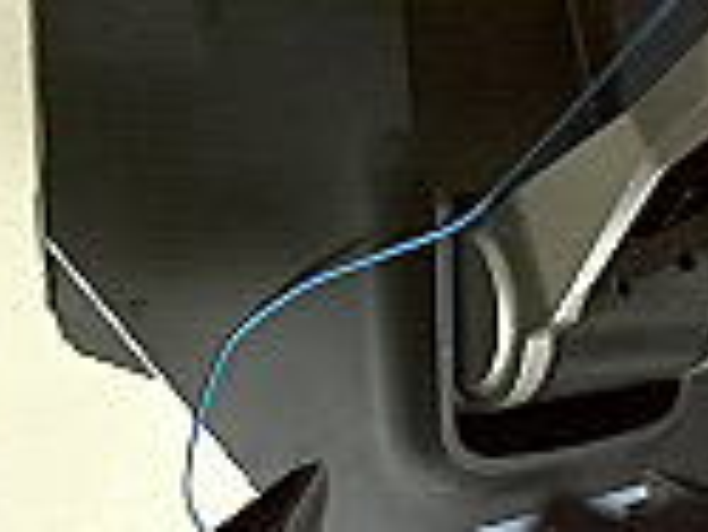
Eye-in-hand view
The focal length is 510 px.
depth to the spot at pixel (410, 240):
31.5 cm
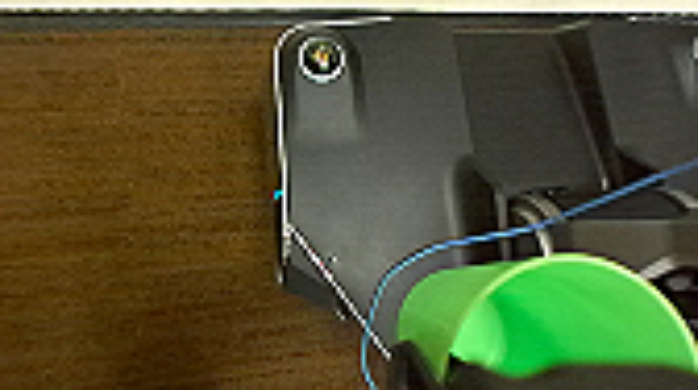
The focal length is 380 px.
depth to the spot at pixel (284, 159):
42.4 cm
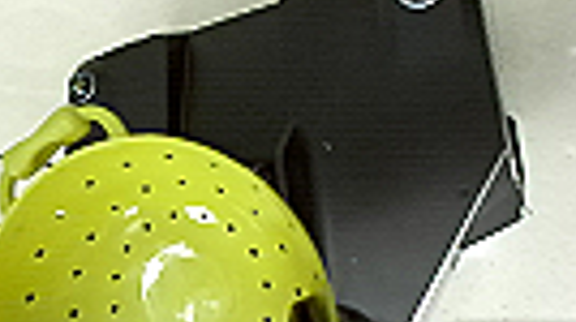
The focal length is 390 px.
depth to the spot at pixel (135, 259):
14.0 cm
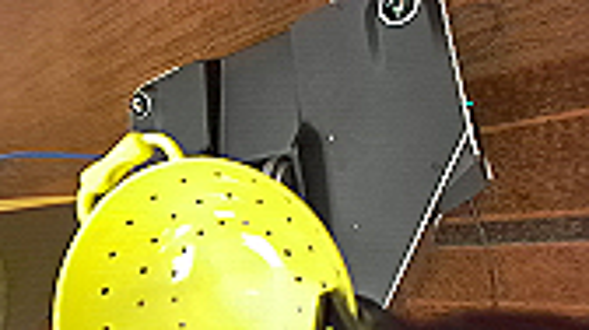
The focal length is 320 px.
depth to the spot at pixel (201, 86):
62.4 cm
